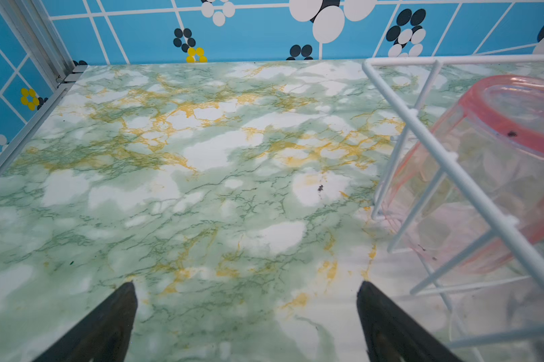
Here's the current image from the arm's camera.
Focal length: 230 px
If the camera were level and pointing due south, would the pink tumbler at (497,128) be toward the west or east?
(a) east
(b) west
b
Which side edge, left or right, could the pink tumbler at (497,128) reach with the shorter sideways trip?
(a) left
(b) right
b
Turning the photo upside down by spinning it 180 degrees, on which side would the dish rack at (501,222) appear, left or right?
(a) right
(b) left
b
